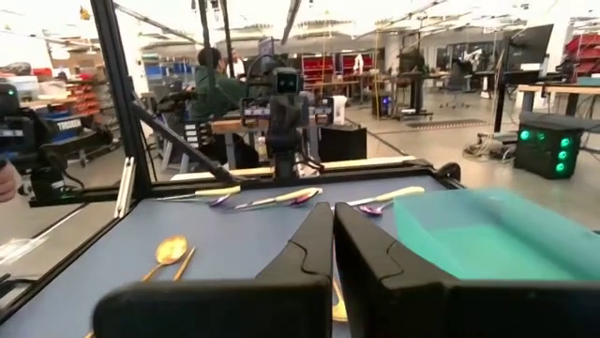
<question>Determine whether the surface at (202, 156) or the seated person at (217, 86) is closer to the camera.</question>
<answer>It looks like the surface at (202, 156) is nearer.</answer>
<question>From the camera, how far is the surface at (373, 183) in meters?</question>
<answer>0.74 metres or so.</answer>
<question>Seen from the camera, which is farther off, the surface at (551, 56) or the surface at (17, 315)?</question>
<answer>The surface at (551, 56) sits farther back.</answer>
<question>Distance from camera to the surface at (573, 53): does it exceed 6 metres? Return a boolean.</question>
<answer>False</answer>
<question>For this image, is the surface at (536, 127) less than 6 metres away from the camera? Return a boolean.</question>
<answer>True</answer>
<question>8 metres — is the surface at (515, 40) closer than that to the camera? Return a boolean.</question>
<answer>True</answer>
